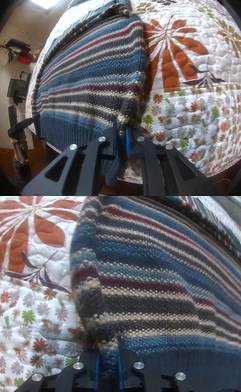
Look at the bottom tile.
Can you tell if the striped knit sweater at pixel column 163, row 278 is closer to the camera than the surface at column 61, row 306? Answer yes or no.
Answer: No
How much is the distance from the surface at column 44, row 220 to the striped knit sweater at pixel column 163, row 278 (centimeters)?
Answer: 16.9 cm
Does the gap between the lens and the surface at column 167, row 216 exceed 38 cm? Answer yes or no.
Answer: No
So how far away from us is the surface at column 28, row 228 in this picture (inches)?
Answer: 5.0 in
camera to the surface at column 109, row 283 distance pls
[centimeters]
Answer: 13.9 cm
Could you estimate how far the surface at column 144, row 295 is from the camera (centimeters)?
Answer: 14.9 cm
